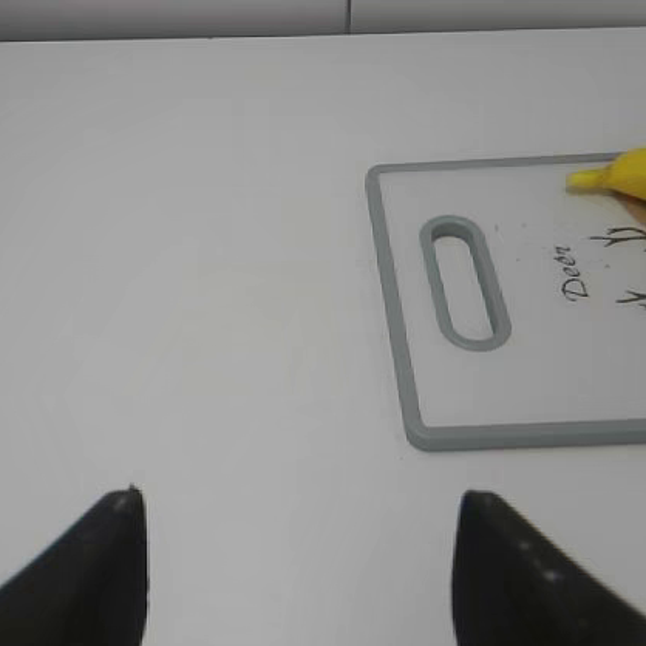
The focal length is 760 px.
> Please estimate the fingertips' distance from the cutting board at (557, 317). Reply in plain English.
Right now, the cutting board is 0.352 m from the gripper tips.
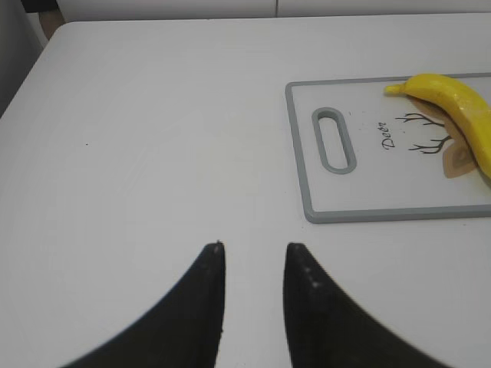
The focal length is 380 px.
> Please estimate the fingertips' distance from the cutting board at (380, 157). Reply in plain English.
Right now, the cutting board is 0.353 m from the gripper tips.
